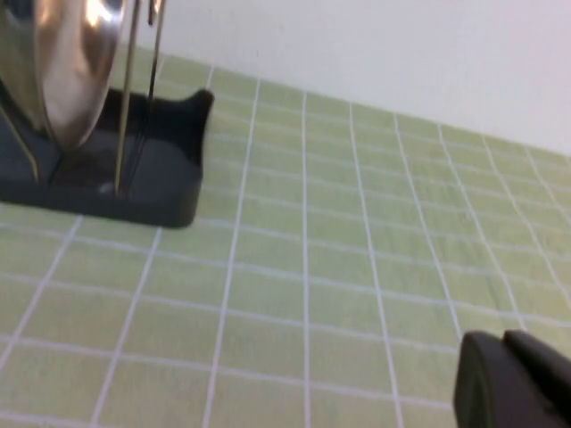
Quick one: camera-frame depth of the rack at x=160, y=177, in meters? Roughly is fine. around 0.40 m
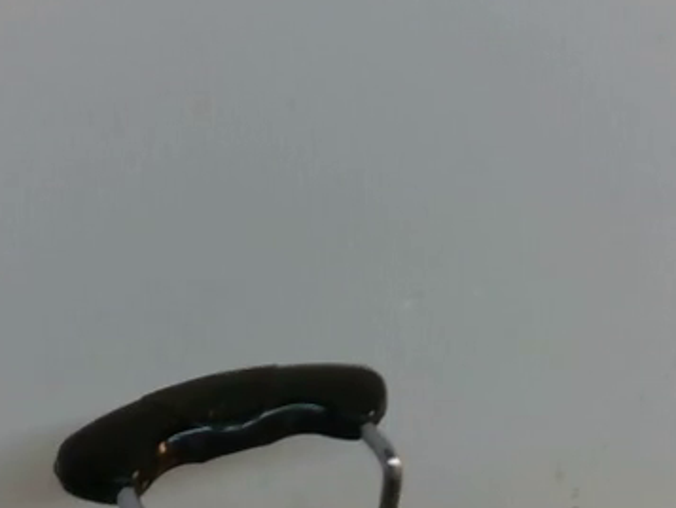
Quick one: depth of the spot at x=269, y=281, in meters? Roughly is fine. around 0.34 m
